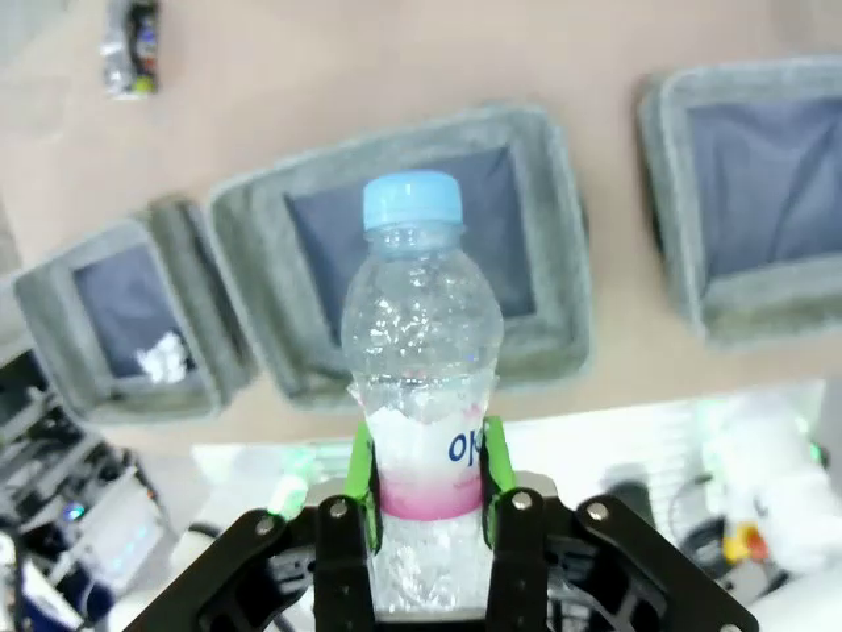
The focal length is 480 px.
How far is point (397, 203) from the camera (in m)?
0.128
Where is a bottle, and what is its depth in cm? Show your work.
Position in the image: (422, 321)
Endpoints: (351, 391), (490, 391)
Size in pixels = 490 - 351 = 139 px
Real size ≈ 3.7 cm
Distance = focal length * real size / size in pixels = 480 * 3.7 / 139 = 12.8 cm
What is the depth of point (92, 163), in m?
0.447
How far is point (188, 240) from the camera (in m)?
0.432
